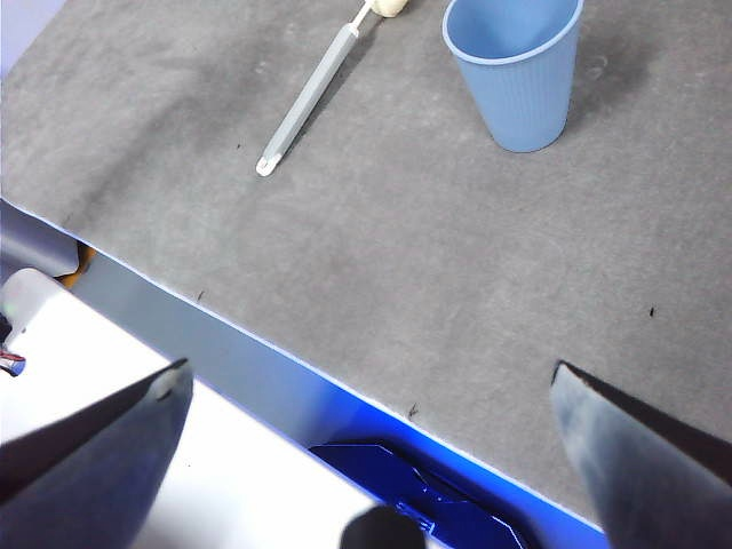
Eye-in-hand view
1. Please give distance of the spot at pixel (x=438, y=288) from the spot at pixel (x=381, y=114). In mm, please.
181 millimeters
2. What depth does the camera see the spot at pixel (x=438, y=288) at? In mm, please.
373 millimeters
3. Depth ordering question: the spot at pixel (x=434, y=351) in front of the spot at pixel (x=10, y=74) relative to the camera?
yes
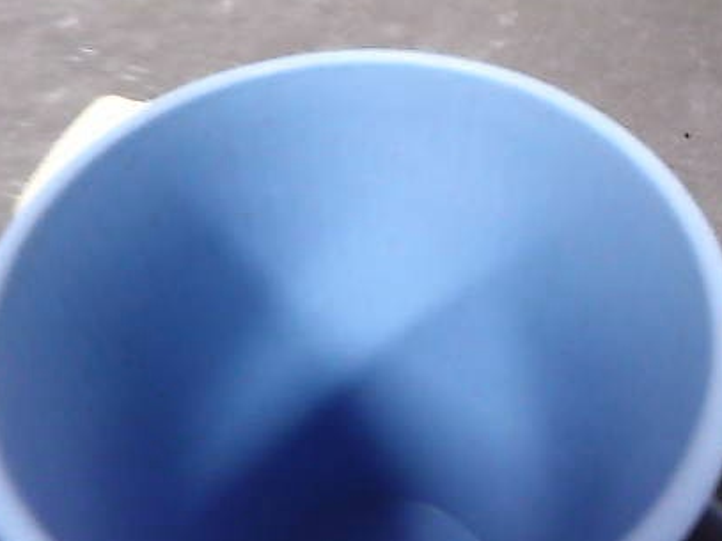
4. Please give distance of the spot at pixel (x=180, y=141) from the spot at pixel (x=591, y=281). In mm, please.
56 millimeters
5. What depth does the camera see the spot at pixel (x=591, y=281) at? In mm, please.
103 millimeters
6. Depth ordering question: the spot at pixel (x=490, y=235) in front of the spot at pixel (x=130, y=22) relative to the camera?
yes
